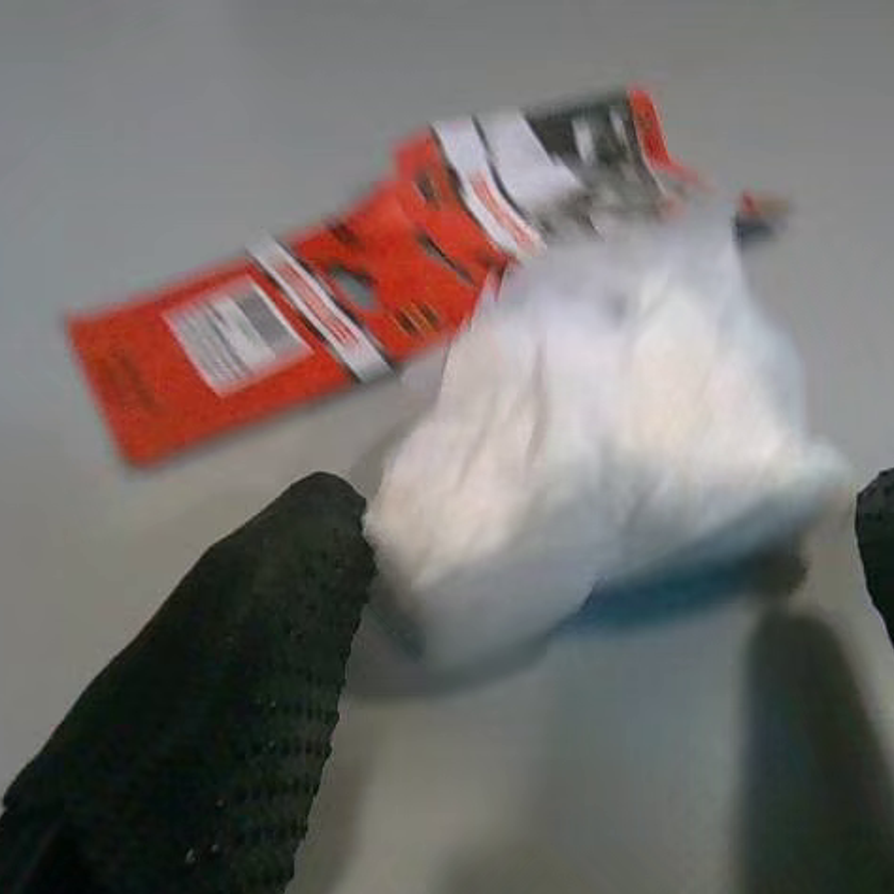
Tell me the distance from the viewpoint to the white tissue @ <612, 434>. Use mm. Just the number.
91
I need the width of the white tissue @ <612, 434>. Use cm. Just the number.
6.2
